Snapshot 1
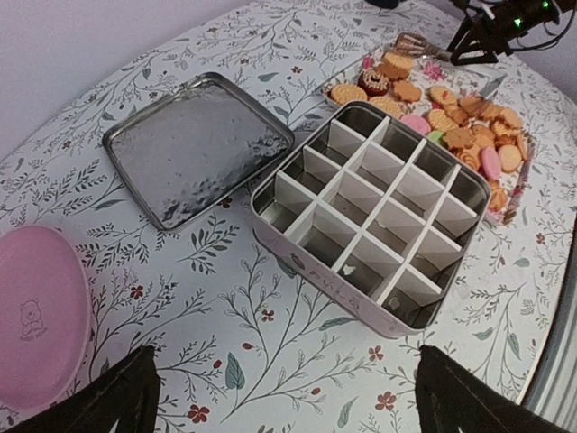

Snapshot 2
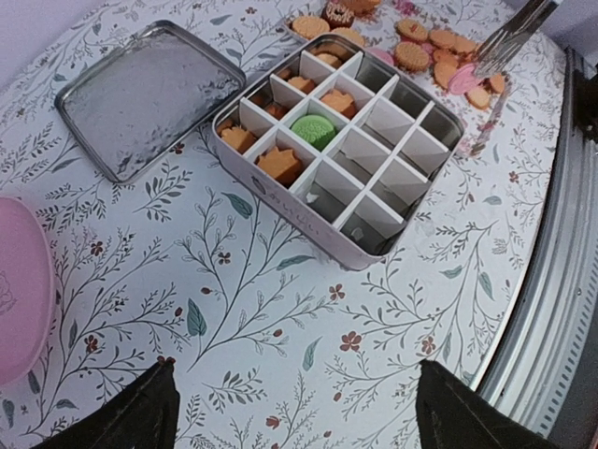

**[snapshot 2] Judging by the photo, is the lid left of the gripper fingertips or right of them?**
Left.

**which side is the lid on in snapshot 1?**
Left.

